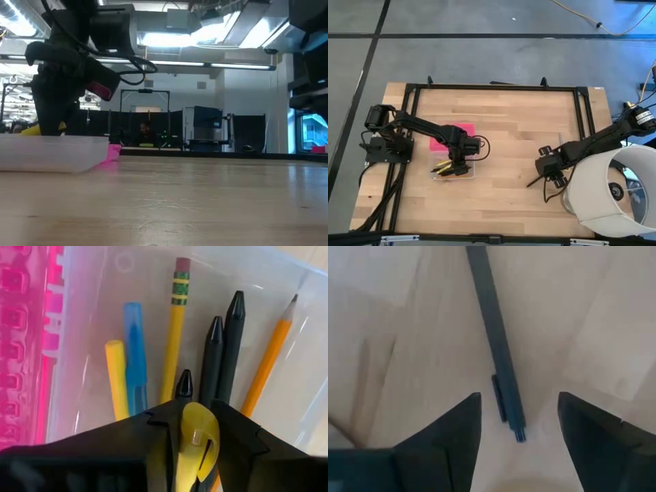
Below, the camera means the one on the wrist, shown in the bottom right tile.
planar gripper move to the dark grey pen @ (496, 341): left by 1.1cm, up by 2.9cm
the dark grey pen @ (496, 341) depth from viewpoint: 10.9cm
